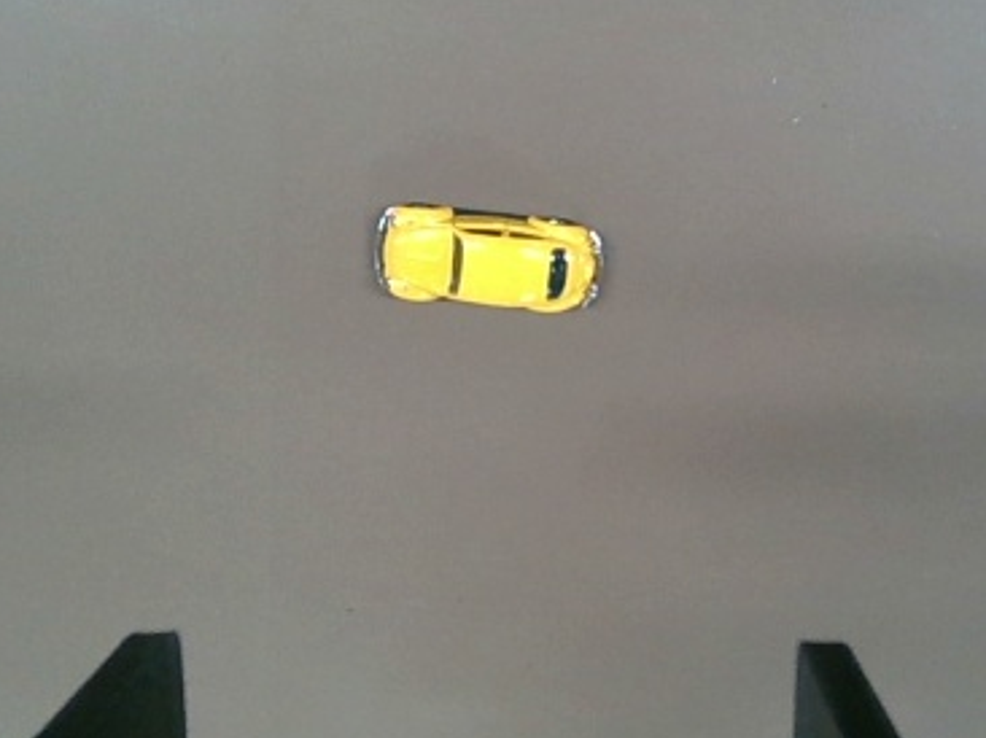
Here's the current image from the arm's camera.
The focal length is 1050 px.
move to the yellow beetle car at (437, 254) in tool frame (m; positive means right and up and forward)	[-0.049, 0.034, 0.350]
